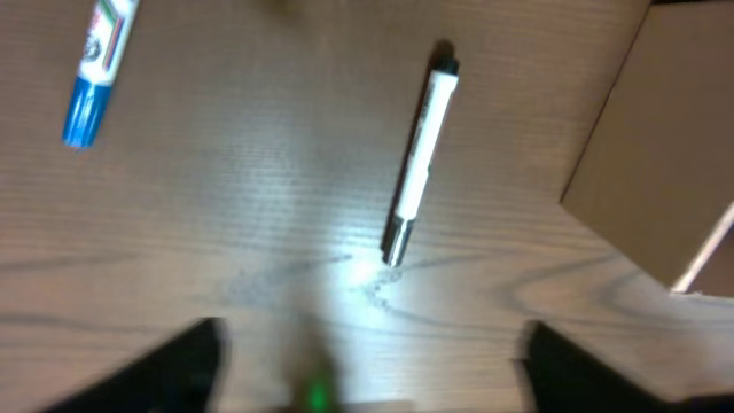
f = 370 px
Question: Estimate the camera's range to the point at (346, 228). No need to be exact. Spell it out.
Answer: Twenty-six centimetres

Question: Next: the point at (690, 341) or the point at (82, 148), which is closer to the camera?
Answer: The point at (82, 148)

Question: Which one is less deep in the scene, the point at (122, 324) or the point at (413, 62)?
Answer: The point at (413, 62)

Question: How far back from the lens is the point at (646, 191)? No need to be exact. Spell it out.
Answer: Twenty centimetres

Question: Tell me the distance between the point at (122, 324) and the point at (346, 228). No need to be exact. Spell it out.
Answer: Eighteen centimetres

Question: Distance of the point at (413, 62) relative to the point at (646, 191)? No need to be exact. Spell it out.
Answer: Fifteen centimetres

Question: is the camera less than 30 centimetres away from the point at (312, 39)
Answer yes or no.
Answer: Yes

